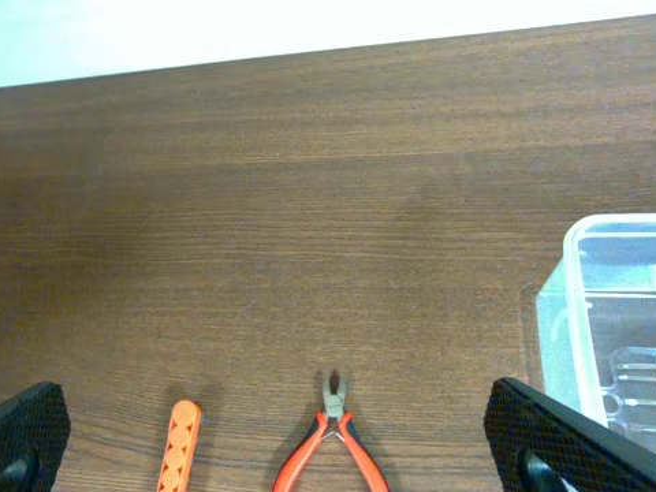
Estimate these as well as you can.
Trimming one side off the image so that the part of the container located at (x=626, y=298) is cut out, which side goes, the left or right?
Right.
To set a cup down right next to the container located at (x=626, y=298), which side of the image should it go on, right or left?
Right.
